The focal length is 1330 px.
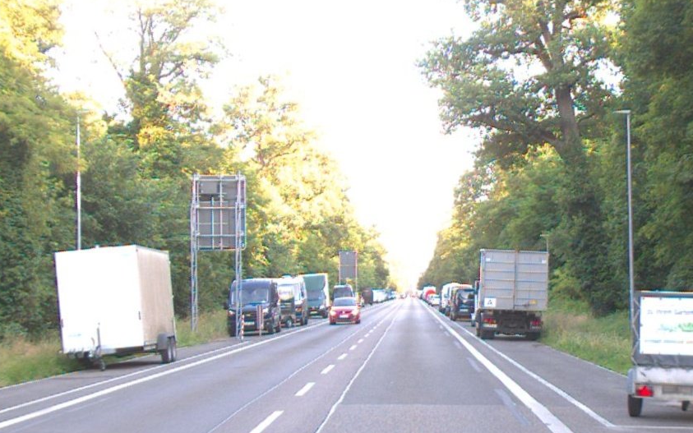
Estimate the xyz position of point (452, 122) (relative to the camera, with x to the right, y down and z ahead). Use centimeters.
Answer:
(553, -465, 6915)

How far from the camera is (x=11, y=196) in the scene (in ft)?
147

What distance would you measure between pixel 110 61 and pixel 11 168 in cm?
3612

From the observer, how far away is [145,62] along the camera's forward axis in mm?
79681

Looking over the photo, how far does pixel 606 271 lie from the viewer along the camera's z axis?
226 feet

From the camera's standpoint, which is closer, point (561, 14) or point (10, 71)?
point (10, 71)

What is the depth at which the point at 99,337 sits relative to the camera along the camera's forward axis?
31.9 meters

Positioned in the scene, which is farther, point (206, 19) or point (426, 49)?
point (206, 19)

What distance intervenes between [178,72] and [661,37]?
47.8m

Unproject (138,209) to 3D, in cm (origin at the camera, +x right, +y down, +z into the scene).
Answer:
(-877, -23, 5708)

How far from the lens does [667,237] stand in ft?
149

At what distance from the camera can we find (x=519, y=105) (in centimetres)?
6786

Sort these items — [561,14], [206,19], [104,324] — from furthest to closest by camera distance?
[206,19], [561,14], [104,324]

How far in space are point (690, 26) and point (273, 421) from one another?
21639mm

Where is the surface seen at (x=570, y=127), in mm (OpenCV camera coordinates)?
(11860, -4504, 70124)

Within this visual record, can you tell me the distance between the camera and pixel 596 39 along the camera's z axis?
67707 millimetres

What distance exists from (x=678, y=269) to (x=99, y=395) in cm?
3271

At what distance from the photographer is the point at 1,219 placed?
44.4m

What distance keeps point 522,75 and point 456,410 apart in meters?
52.9

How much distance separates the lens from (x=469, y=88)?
68.2 metres

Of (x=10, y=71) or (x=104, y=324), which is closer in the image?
(x=104, y=324)

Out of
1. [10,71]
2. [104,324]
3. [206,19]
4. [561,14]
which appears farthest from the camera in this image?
[206,19]

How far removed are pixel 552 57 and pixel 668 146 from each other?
3389cm
